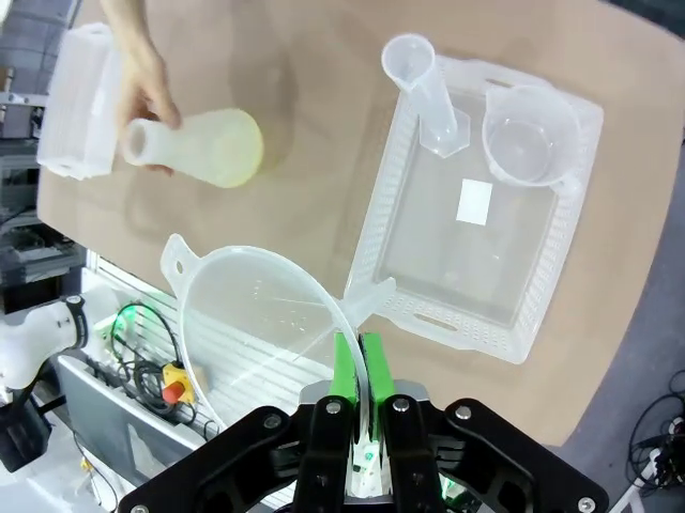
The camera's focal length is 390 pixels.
Tell me the distance from the viewpoint to the spot at pixel (518, 391).
Answer: 45.4cm
Give me the range from the camera to the spot at pixel (524, 322).
Answer: 40.8cm
Not the pixel distance, the real one: how far is the spot at pixel (657, 311) from the spot at pixel (593, 47)?
Answer: 121.3cm
What's the depth of the spot at pixel (593, 47) in this frame?
Answer: 36.0cm
